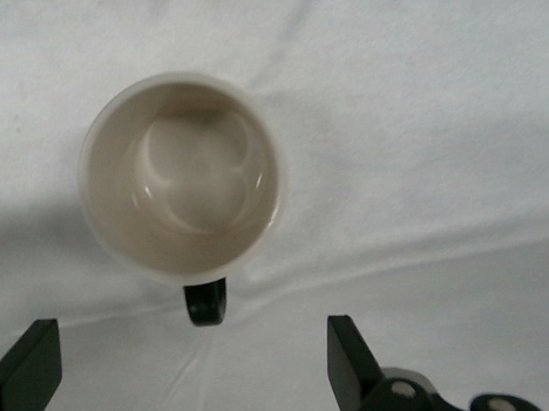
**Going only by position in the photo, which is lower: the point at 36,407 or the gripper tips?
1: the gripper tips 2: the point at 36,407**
2

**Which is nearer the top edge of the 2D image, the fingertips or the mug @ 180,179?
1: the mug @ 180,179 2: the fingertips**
1

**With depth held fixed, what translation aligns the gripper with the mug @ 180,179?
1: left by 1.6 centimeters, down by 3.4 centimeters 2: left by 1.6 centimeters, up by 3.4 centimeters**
2

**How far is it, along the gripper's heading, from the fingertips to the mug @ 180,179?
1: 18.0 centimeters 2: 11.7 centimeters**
2

